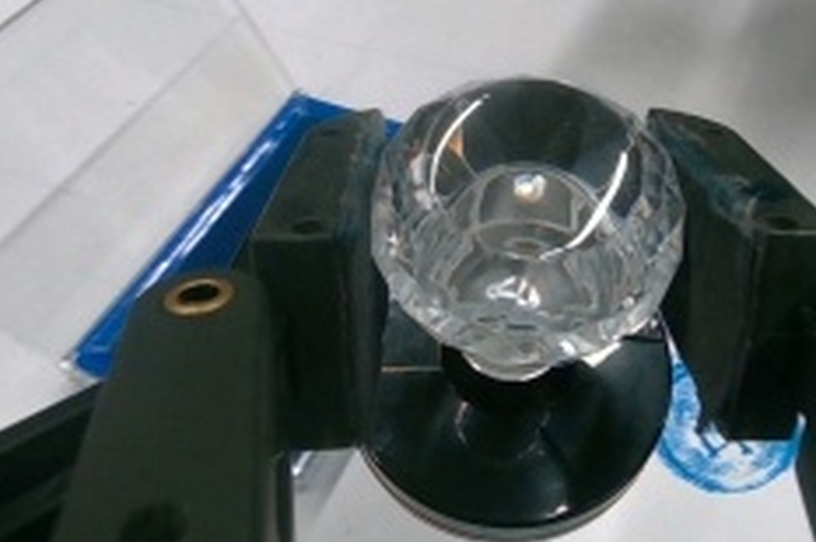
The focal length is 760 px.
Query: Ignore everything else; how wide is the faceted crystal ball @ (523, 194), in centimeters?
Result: approximately 3.9 cm
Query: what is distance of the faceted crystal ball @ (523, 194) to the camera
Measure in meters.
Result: approximately 0.095 m
